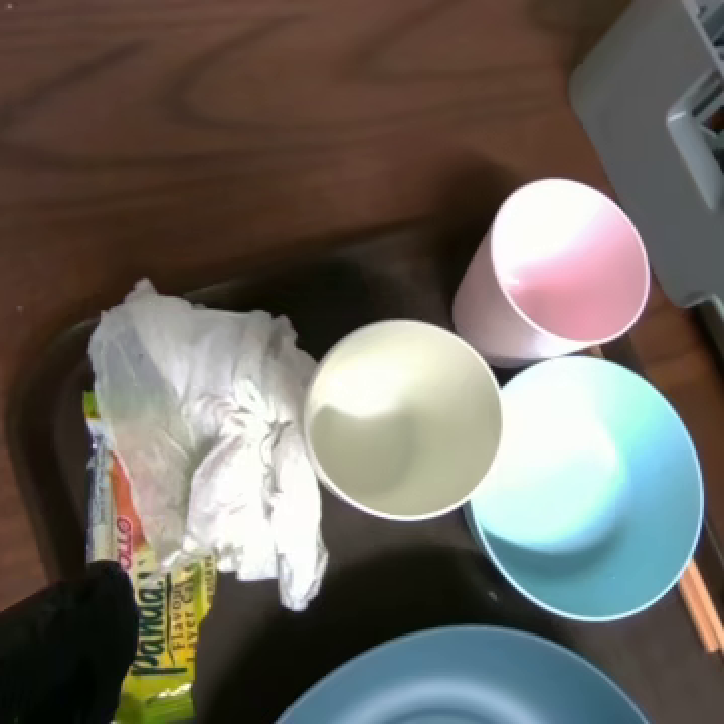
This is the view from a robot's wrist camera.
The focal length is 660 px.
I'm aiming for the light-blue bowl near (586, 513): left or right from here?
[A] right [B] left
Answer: A
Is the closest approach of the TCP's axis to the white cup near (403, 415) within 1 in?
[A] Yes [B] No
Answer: B
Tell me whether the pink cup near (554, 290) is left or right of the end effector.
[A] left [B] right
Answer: B
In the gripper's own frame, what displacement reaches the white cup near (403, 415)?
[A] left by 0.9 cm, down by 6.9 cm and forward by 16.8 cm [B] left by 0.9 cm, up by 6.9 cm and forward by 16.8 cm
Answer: A
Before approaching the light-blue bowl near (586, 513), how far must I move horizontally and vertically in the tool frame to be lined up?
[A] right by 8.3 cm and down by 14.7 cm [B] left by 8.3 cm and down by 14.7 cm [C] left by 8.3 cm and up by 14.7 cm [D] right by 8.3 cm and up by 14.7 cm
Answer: A
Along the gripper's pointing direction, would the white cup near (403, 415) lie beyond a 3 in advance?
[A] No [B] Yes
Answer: B
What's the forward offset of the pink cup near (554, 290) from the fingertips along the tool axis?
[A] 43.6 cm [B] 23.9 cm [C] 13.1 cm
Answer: B
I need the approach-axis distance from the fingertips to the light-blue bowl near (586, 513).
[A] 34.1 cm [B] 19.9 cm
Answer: B
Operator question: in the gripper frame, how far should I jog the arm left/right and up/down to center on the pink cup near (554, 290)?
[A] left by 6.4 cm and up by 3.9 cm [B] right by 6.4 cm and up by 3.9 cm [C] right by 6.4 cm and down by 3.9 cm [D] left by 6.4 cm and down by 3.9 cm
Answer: C
